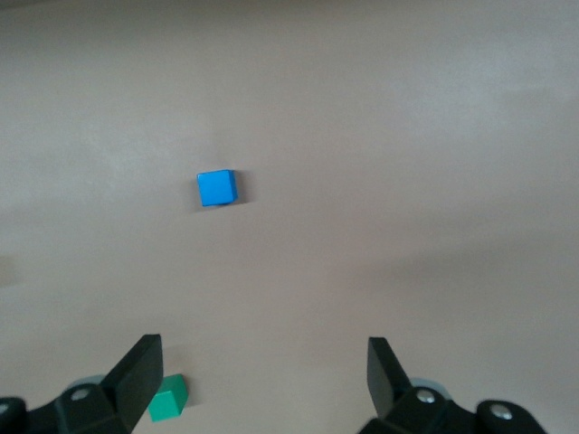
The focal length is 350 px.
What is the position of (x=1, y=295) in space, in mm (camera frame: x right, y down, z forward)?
(-491, 130, 586)

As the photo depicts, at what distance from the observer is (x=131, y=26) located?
20.72 inches

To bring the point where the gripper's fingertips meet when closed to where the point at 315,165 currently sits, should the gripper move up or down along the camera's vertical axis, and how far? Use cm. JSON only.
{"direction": "up", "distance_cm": 14.5}

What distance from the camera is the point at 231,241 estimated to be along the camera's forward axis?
577 millimetres

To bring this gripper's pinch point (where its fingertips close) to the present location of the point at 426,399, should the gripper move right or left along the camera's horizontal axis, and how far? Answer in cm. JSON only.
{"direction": "right", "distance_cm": 5.0}

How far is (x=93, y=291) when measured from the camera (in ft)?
1.926

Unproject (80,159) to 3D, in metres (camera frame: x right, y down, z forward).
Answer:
(-0.337, -0.094, 0.555)

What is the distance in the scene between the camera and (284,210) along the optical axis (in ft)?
1.872

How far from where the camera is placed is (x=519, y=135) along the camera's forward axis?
0.556m

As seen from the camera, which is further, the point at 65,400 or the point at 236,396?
the point at 236,396

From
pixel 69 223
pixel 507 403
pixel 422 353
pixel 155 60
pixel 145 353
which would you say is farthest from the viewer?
pixel 422 353

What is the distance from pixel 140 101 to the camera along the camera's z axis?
1.782 ft

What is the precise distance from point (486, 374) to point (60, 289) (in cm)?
75.4

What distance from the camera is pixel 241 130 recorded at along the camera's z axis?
551mm

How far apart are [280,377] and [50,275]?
42.8cm

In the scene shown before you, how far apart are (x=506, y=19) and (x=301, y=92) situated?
0.332 metres

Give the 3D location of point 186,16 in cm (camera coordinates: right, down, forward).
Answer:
(-15.9, -30.6, 52.5)

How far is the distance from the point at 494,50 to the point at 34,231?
2.595ft

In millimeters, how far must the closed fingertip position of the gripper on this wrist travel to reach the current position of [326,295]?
439

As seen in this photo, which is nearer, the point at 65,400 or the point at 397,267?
the point at 65,400

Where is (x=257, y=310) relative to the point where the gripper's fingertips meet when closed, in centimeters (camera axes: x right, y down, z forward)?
(-4.8, 9.7, 43.1)

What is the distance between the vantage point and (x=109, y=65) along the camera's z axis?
0.534 m

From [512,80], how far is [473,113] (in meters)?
0.077

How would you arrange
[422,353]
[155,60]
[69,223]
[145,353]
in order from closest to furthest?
1. [145,353]
2. [155,60]
3. [69,223]
4. [422,353]

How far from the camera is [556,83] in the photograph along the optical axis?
546 mm

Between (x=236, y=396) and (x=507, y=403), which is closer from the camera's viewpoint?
(x=507, y=403)

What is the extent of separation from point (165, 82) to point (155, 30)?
0.078 meters
